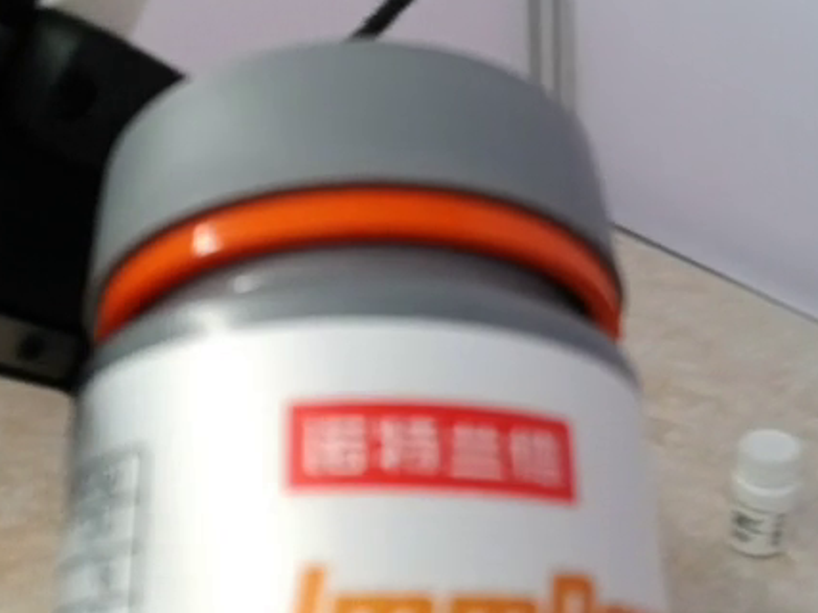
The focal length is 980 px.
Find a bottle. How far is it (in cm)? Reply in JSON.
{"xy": [364, 541], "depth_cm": 5.8}
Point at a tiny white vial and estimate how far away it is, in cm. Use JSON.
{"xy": [763, 489], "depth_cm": 44.7}
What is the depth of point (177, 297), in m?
0.07
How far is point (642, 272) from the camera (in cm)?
76.6
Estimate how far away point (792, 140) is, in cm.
69.2
